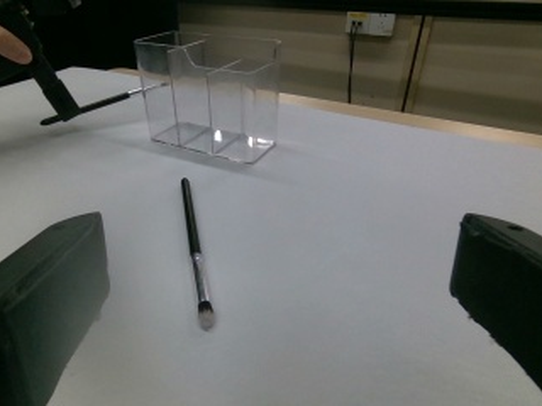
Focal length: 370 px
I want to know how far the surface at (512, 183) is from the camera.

0.323 m.

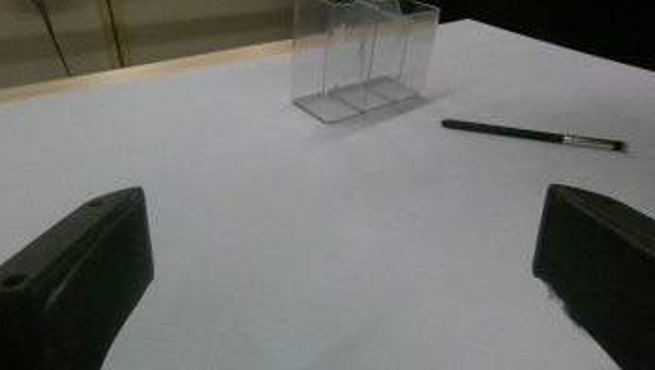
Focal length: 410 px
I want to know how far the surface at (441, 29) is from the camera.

0.627 m.

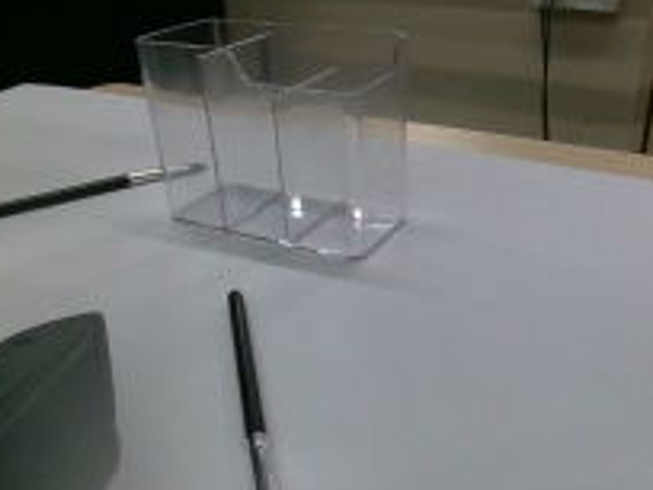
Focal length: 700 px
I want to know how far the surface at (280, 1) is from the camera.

1.723 m.

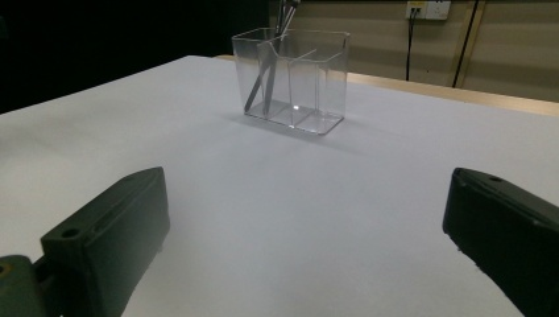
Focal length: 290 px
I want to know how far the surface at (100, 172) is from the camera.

0.303 m.

